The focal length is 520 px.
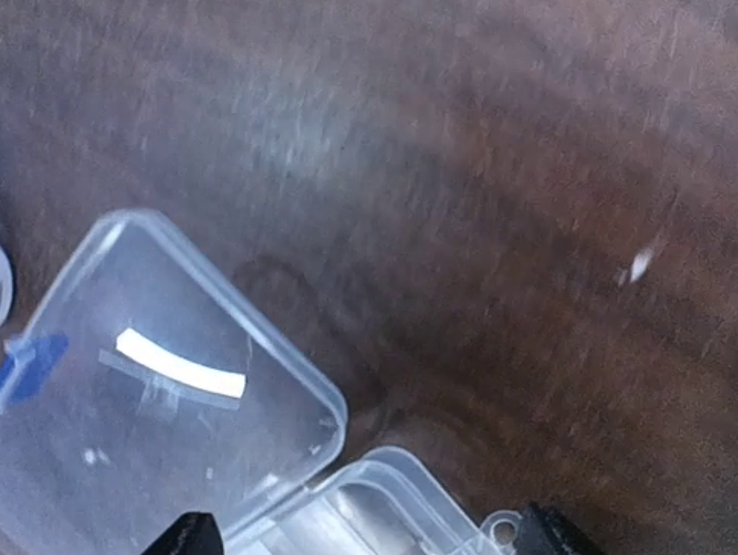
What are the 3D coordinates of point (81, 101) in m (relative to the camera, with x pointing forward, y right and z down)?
(0.138, -0.090, -0.054)

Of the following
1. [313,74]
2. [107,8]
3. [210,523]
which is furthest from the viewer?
[107,8]

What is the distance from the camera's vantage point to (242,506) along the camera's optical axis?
124 millimetres

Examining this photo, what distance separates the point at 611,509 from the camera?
0.314ft

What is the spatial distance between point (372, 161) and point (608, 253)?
0.053m

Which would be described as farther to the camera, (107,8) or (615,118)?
(107,8)

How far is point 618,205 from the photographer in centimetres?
9.4

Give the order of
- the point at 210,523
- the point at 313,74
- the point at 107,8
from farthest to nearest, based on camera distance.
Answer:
the point at 107,8 → the point at 313,74 → the point at 210,523

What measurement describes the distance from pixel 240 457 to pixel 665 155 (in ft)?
0.396

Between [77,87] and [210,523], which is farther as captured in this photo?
[77,87]

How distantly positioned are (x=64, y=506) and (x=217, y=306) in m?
0.119

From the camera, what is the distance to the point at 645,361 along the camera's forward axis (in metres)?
0.094

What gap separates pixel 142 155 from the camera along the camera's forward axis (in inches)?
5.11

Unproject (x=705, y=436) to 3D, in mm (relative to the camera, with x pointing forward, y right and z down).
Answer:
(89, 70, 34)

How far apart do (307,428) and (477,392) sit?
40mm

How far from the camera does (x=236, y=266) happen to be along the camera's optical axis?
121 millimetres

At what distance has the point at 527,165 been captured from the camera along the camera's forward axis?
100 mm

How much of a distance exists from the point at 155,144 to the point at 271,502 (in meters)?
0.098

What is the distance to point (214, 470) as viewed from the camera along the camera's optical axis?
0.133 meters

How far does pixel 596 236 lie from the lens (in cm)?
9.6

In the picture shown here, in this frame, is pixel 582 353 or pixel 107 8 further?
pixel 107 8

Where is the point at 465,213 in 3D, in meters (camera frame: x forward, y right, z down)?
(0.104, 0.020, -0.013)

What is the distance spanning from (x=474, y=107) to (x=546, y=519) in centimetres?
8.3
